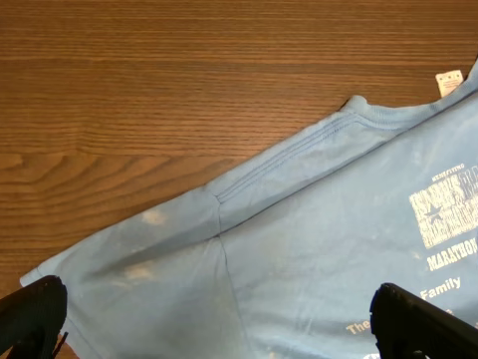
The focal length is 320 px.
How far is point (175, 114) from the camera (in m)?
0.29
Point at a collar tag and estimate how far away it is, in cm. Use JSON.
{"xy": [447, 85], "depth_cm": 31.0}
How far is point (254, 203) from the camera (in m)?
0.29
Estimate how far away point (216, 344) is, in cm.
27.4
